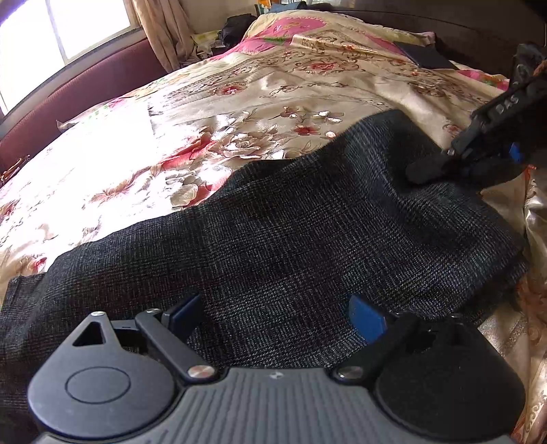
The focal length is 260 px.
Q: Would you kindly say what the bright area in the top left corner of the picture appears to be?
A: It appears to be a window with daylight coming through.
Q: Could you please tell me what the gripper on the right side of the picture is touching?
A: Dark fabric
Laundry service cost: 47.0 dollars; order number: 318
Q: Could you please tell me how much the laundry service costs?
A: 47.0 dollars
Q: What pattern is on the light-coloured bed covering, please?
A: A floral pattern
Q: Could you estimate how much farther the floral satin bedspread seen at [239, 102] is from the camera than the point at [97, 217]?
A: 16.4 centimeters
